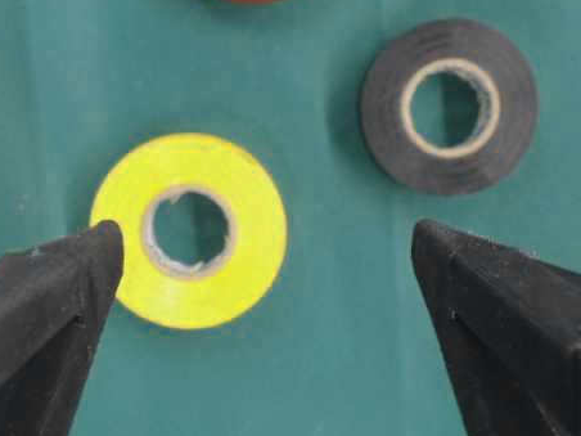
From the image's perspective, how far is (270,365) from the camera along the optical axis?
337 millimetres

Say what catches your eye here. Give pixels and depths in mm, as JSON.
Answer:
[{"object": "yellow tape roll", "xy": [190, 230], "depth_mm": 331}]

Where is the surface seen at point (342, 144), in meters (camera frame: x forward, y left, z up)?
(0.331, -0.021, 0.030)

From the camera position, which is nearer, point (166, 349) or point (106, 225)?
point (106, 225)

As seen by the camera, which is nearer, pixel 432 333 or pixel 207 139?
pixel 207 139

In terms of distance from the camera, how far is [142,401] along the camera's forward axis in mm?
336

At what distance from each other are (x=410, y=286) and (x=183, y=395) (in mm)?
104

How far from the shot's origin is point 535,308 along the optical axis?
4.41 inches

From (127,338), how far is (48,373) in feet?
0.661

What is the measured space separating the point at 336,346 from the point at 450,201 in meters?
0.075

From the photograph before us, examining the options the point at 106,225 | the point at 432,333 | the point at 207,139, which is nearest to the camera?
the point at 106,225

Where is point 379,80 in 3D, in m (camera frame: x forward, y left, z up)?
(0.312, -0.034, 0.052)

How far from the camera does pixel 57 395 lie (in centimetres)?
13.2

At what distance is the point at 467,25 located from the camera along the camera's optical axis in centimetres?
31.1

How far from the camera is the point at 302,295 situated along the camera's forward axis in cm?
33.5

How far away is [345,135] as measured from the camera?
331mm

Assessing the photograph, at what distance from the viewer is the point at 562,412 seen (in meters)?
0.105
